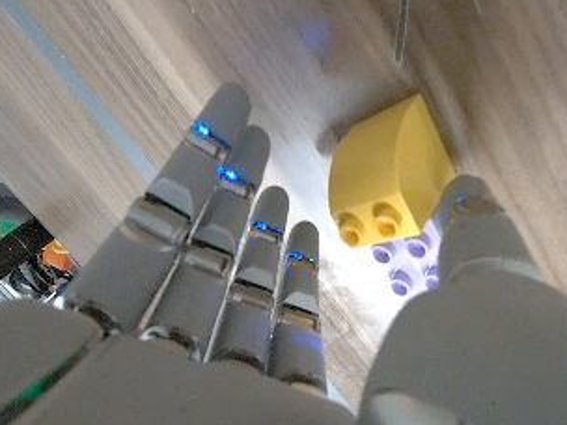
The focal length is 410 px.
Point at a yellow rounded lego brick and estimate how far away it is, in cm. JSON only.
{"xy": [398, 166], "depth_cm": 12.7}
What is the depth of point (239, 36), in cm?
17.2
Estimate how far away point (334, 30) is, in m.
0.150
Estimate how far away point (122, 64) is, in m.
0.222
